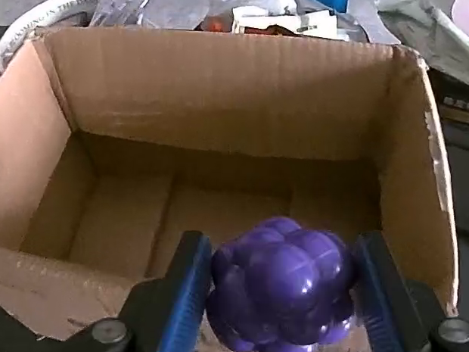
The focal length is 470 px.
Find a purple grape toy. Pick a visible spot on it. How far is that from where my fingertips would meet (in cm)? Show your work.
Where the fingertips would meet: at (286, 246), depth ≈ 12.9 cm
Purple grape toy: at (280, 299), depth ≈ 9.6 cm
Forward = object depth - fingertip depth = 9.6 - 12.9 = -3.3 cm
Right of the fingertips ≈ -0.2 cm
Down from the fingertips ≈ 0.3 cm
Distance = √(forward² + right² + down²) = √((-3.3)² + (-0.2)² + 0.3²) = 3.3 cm
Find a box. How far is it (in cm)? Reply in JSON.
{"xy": [112, 141], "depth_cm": 29.7}
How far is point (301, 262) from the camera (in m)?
0.10
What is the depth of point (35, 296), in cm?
17.1
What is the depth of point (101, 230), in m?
0.31
